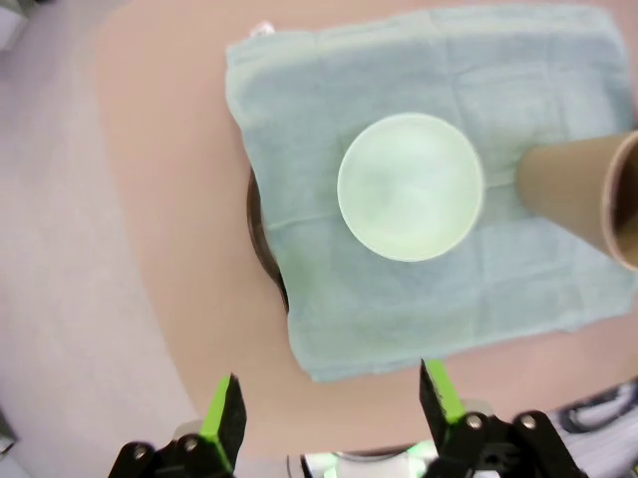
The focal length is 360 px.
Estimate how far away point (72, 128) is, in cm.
92.8
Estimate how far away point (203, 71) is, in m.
0.305
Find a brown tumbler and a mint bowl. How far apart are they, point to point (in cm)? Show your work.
Brown tumbler: at (588, 194), depth ≈ 16.8 cm
Mint bowl: at (411, 185), depth ≈ 30.5 cm
Gap in the image plane ≈ 8.0 cm
Depth gap = 30.5 - 16.8 = 13.7 cm
Total distance = √(gap in the image plane² + depth gap²) = √(8.0² + 13.7²) = 15.9 cm
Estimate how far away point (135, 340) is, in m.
1.058
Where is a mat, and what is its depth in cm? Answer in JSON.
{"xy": [429, 289], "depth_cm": 33.9}
